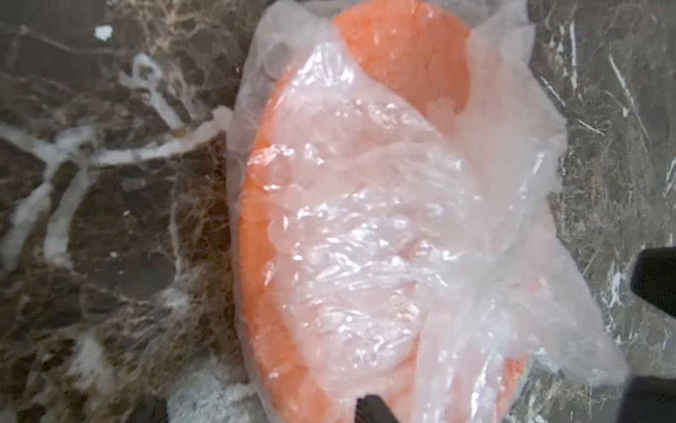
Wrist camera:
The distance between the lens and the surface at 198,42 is 108 millimeters.
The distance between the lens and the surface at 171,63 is 102 millimeters.
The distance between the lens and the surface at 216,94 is 112 millimeters.
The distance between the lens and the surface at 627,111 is 328 millimeters.
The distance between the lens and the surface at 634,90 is 337 millimeters.
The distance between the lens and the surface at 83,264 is 88 millimeters.
